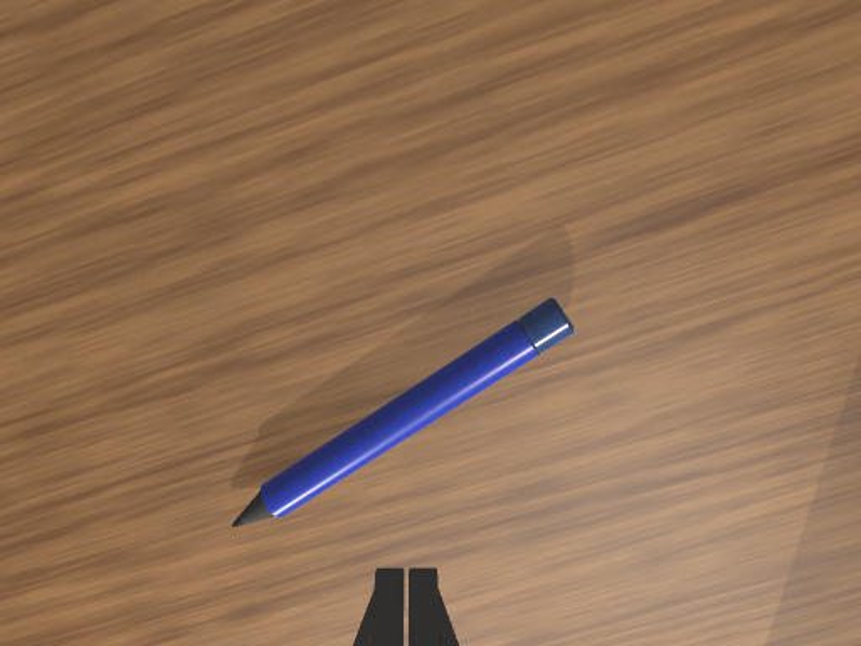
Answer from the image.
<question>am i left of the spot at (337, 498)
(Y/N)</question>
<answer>N.</answer>
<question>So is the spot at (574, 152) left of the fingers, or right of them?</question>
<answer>For the spot at (574, 152), it's right.</answer>
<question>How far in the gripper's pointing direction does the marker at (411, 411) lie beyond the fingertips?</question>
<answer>Still 8.4 centimetres.</answer>
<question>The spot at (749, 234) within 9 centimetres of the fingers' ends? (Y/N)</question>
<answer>N.</answer>
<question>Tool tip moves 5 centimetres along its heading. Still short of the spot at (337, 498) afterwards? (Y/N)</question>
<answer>Y.</answer>
